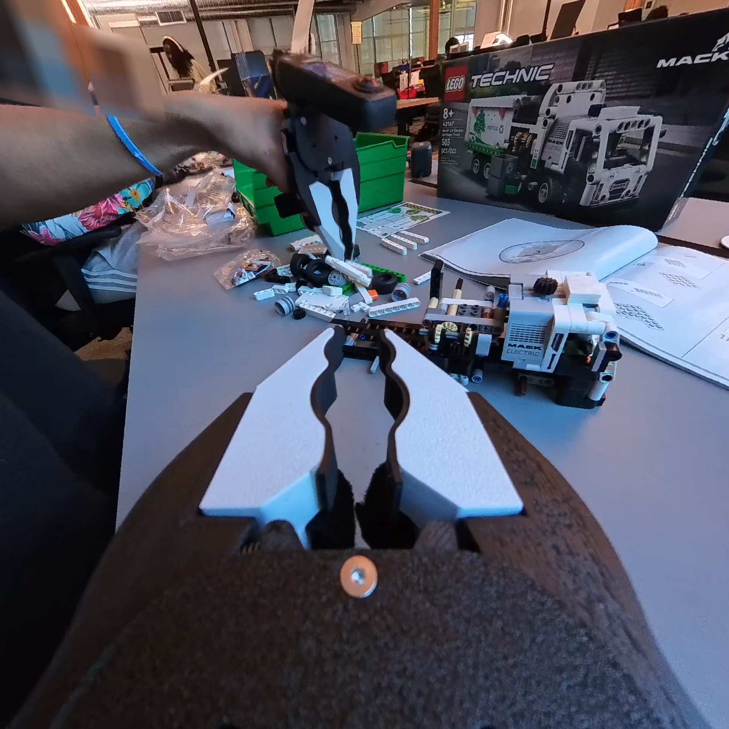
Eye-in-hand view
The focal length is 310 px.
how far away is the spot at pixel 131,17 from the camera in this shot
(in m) 4.607 m.
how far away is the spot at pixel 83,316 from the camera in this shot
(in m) 0.970 m.
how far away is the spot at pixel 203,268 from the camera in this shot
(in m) 0.468 m.
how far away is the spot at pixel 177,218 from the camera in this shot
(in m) 0.526 m.
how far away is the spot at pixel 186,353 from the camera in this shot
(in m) 0.308 m.
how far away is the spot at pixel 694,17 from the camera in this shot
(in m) 0.288 m.
